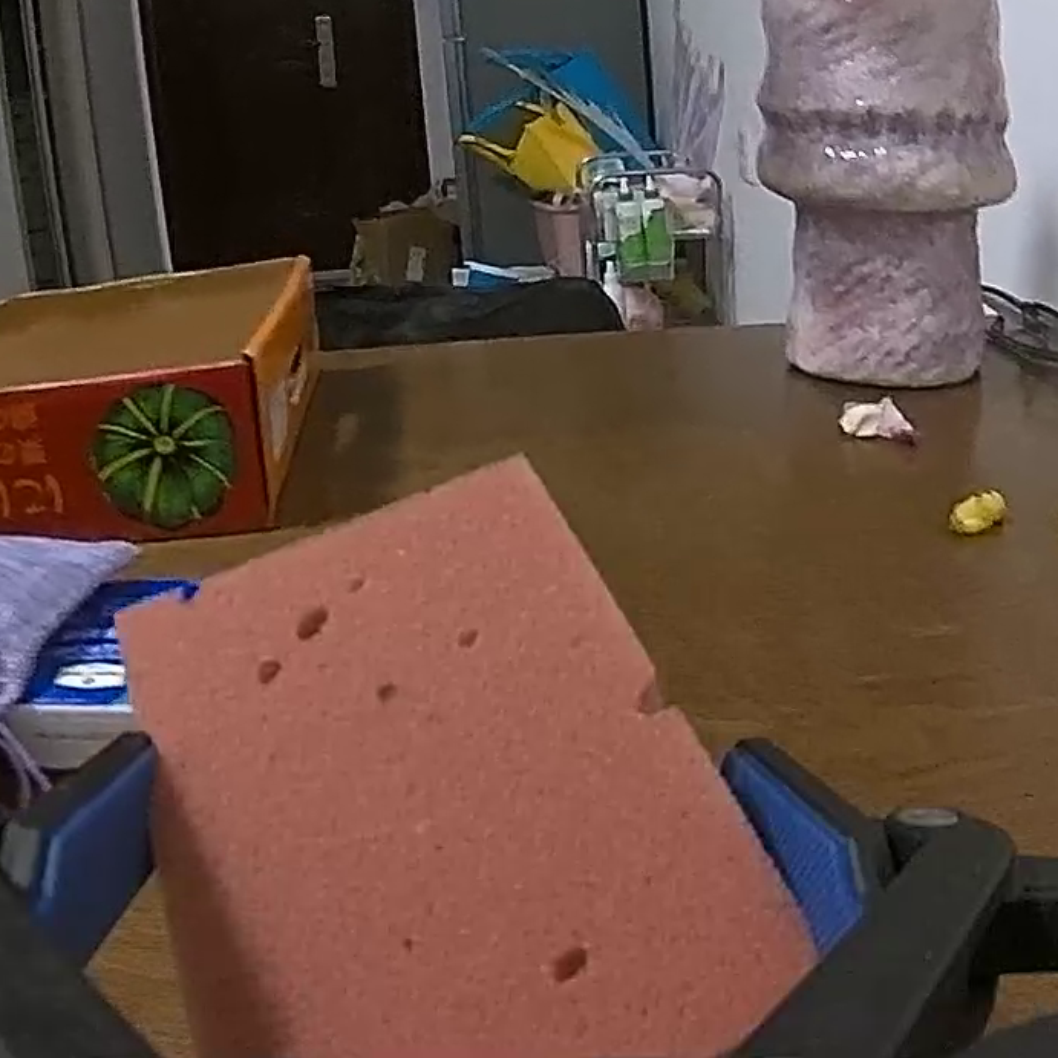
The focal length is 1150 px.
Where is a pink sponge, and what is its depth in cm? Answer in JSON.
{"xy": [441, 838], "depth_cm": 11.9}
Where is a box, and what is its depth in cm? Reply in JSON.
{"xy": [126, 409], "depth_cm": 41.8}
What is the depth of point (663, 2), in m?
2.488
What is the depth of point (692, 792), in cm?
11.8
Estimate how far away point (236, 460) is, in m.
0.428
